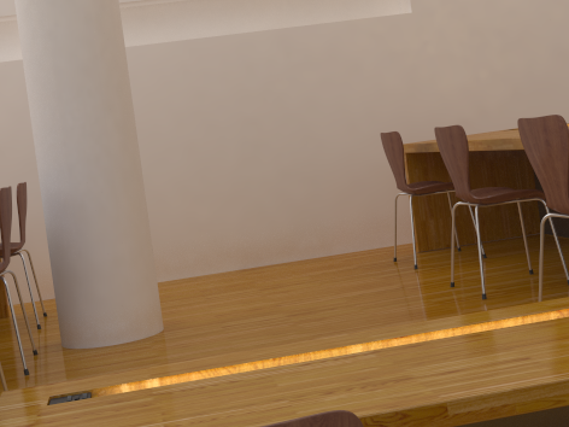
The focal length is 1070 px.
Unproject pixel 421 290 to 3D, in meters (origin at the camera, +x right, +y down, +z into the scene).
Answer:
(0.59, 0.33, 4.67)

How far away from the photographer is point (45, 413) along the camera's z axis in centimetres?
227

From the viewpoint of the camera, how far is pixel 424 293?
4554 mm

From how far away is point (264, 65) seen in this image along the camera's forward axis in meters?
6.30

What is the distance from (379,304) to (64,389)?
215cm

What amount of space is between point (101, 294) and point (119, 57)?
3.20ft

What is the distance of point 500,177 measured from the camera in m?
6.01

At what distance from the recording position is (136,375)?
8.28 feet

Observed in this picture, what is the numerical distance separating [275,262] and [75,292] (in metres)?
2.16

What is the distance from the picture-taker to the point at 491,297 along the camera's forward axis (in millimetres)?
4250

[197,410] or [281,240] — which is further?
[281,240]

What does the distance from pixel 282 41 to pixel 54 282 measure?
2.46 metres

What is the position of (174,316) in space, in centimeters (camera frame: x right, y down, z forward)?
(-50, 46, 488)

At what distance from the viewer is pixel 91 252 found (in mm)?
4326

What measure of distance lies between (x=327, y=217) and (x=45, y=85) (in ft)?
8.17

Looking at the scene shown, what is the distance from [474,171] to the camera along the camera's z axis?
19.6ft

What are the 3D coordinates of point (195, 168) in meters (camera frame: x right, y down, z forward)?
(-0.52, -0.27, 6.27)

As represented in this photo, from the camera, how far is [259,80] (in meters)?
6.30

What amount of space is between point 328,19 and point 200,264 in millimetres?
1701

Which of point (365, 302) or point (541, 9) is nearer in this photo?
point (365, 302)

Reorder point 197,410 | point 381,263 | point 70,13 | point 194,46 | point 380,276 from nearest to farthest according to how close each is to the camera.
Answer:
point 197,410, point 70,13, point 380,276, point 381,263, point 194,46

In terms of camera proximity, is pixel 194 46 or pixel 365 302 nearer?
pixel 365 302

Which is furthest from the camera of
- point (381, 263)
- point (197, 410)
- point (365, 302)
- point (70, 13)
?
point (381, 263)
